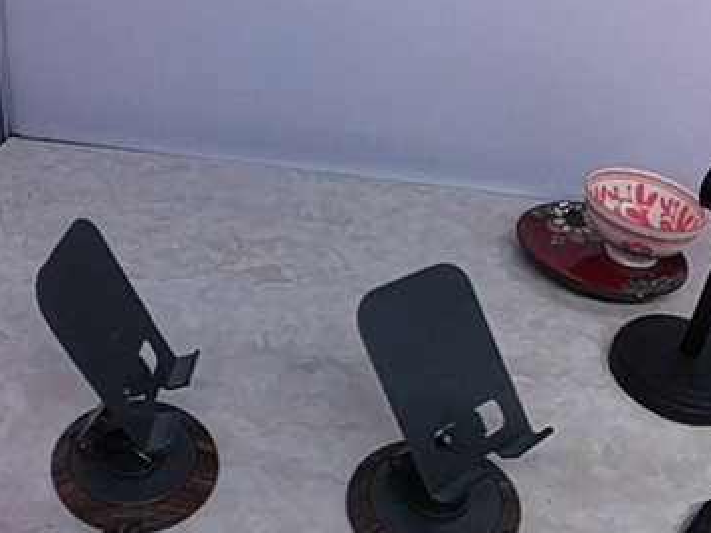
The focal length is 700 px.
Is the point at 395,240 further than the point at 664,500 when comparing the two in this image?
Yes

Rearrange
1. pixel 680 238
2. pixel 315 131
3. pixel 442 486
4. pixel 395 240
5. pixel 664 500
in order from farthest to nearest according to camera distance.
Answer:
pixel 315 131 → pixel 395 240 → pixel 680 238 → pixel 664 500 → pixel 442 486

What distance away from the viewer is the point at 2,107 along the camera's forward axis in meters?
0.720

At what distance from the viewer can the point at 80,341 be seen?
0.945ft

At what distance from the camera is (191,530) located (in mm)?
338

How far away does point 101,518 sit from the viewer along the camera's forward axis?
0.330 metres

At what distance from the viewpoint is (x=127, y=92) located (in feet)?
2.328

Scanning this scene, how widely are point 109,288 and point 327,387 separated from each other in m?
0.169

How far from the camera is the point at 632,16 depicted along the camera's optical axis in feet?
2.055

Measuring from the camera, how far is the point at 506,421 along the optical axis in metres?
0.327

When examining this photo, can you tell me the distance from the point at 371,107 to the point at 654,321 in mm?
358

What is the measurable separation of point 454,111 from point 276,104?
18.4cm

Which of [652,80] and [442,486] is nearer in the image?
[442,486]

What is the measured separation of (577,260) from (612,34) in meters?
0.240

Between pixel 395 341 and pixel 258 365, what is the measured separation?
169 millimetres

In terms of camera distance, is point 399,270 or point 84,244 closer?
point 84,244

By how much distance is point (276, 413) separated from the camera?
0.418m

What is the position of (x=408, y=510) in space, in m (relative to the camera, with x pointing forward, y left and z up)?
(0.348, -0.025, -0.126)

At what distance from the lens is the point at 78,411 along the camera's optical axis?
399mm

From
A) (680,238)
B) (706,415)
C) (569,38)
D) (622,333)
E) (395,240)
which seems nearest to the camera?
(706,415)

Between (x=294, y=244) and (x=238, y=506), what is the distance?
26.9cm

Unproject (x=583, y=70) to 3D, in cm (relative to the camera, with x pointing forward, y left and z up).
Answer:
(66.1, -22.8, 19.8)

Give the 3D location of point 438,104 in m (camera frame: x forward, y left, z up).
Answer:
(0.693, -0.083, 0.164)
